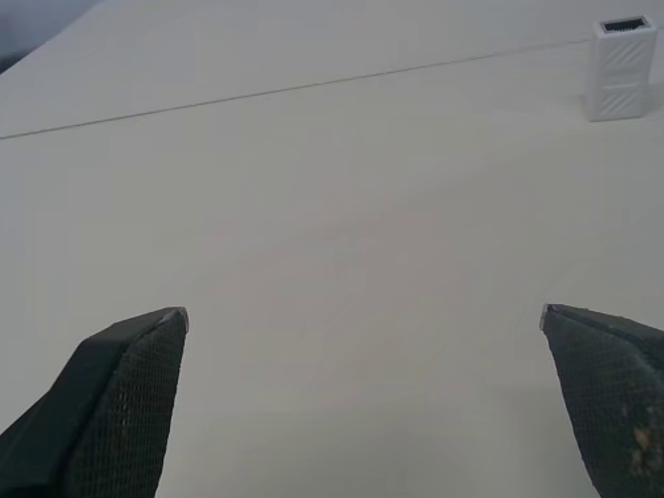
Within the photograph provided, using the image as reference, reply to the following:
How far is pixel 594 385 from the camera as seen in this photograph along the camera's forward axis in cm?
8.2

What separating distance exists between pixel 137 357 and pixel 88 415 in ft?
0.051

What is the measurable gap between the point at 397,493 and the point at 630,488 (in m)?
0.052

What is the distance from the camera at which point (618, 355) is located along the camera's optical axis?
0.076 m

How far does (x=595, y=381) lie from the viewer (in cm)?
8.2

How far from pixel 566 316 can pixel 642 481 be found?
1.20 inches

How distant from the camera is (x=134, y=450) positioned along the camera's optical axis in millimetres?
72

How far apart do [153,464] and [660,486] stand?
7.2 cm

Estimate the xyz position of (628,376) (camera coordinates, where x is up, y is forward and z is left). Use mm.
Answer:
(-18, 73, -42)

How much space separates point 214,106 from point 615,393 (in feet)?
0.973

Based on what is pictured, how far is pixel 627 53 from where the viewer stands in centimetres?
22.1

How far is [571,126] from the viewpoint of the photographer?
23.3cm

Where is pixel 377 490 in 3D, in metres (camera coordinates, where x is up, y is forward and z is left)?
(-0.053, 0.111, -0.010)

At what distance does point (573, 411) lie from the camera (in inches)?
3.56

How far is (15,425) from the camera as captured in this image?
61 millimetres

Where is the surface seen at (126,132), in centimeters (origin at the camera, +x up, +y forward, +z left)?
(7.1, 32.0, 12.5)

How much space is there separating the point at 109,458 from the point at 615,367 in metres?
0.072

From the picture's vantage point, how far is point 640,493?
2.74 inches
